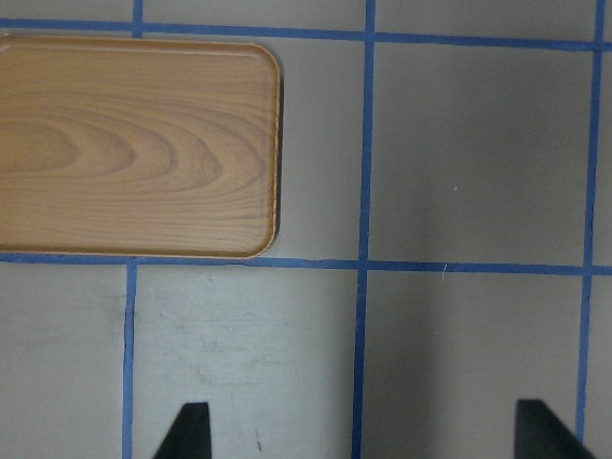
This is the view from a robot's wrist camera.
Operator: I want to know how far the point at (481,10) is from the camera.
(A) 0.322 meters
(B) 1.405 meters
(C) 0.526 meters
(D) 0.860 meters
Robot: C
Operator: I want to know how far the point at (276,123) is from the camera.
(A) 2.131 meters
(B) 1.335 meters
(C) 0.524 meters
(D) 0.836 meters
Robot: C
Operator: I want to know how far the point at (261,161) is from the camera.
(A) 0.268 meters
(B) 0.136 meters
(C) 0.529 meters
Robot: C
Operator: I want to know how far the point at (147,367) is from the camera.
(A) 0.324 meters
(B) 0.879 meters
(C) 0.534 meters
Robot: C
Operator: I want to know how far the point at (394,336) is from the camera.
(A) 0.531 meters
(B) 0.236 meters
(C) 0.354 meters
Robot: A
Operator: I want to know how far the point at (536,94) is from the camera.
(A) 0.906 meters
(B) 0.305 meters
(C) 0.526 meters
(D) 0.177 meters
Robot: C
